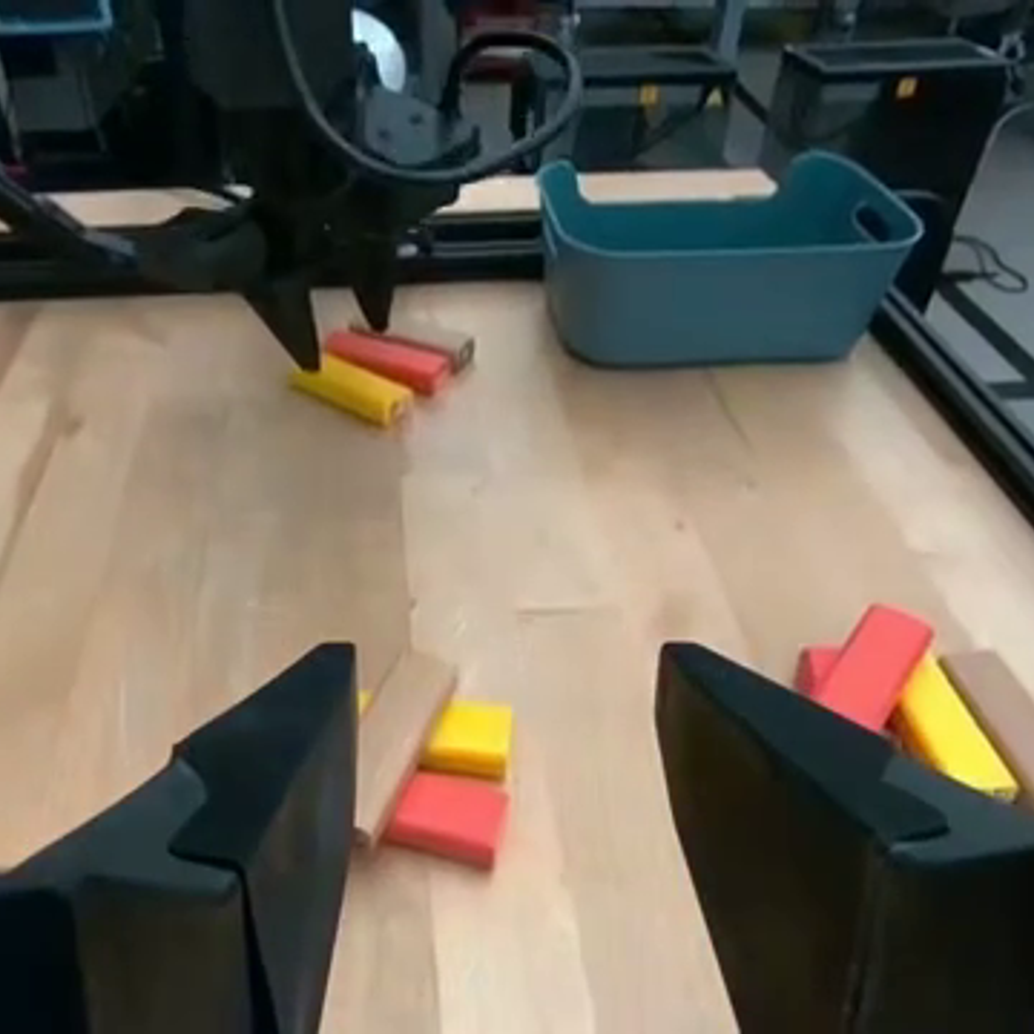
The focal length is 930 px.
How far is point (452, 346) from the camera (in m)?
0.552
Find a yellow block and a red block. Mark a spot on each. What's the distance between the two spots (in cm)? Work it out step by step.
Yellow block: at (348, 386), depth: about 51.8 cm
Red block: at (449, 808), depth: about 32.0 cm
Gap across the image: about 18.0 cm
Depth gap = 51.8 - 32.0 = 19.8 cm
Straight-line distance = sqrt(gap across the image^2 + depth gap^2) = sqrt(18.0^2 + 19.8^2) = 26.8 cm
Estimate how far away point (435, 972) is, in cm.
29.2
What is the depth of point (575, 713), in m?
0.365
